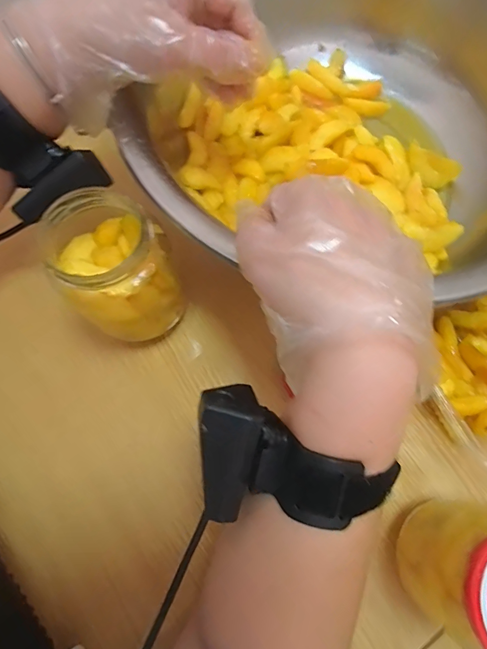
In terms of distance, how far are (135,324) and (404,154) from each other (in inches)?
11.93

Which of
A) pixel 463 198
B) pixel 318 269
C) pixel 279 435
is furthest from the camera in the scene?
pixel 463 198

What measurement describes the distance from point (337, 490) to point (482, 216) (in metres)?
0.310

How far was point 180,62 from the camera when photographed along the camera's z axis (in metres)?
0.257

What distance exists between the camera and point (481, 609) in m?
0.173

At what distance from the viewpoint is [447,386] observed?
0.300 metres

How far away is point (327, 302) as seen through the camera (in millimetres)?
172

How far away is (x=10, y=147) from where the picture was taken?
28.1 cm

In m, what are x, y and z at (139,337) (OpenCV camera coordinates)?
(-0.081, 0.012, 0.318)

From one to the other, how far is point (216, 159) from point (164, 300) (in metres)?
0.160

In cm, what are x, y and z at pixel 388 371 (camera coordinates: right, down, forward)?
(6.6, 2.2, 17.1)

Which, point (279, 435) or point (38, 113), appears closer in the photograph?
point (279, 435)

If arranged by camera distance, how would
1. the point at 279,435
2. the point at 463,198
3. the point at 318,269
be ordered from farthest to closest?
1. the point at 463,198
2. the point at 279,435
3. the point at 318,269

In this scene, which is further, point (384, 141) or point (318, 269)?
point (384, 141)

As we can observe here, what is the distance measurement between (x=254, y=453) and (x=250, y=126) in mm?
319

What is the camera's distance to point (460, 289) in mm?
233

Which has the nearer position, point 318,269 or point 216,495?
point 318,269

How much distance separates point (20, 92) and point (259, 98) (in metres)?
0.214

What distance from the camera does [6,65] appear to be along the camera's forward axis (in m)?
0.257

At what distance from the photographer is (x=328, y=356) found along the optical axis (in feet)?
0.565

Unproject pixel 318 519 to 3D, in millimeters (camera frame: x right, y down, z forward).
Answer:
(36, 93, 178)

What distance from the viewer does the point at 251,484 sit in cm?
20.2

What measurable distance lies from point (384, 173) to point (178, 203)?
0.210 m
